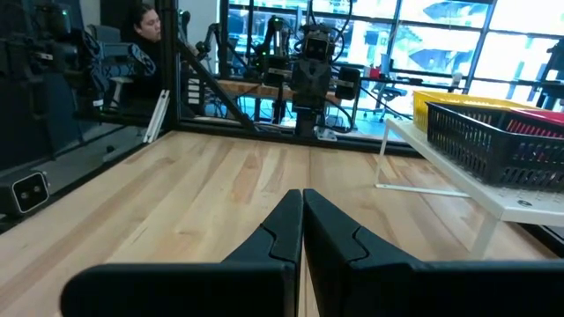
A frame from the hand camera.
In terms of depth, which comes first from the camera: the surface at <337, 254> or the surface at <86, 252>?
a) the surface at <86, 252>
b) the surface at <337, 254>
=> b) the surface at <337, 254>
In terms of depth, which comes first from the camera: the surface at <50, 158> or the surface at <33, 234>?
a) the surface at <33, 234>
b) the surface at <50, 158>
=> a) the surface at <33, 234>
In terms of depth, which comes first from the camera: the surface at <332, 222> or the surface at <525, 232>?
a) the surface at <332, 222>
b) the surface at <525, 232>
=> a) the surface at <332, 222>
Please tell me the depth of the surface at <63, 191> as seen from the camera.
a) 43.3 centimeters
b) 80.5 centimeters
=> a) 43.3 centimeters
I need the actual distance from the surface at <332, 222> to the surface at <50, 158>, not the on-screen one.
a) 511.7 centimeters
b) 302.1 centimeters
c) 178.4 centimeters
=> b) 302.1 centimeters
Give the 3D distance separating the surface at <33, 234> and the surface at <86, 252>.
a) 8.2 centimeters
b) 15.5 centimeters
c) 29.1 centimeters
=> a) 8.2 centimeters
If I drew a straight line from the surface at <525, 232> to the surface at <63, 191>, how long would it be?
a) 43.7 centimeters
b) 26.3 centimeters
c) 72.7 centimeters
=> c) 72.7 centimeters
